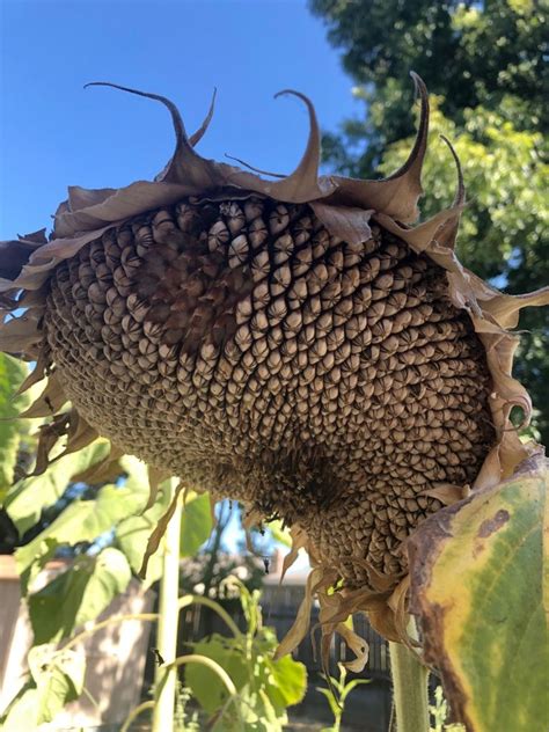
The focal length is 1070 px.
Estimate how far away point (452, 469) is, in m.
0.73
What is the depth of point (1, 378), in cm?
103.7
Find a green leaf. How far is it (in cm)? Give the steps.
Location: (77, 527)
Endpoints: (16, 565), (132, 491)
Size in the image = √((132 - 16)² + (565 - 491)²) = 138 px
Actual size ≈ 16.0 cm
Distance = focal length × actual size / size in the image = 1070 × 16.0 / 138 = 124.1 cm
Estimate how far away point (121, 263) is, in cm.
72.0
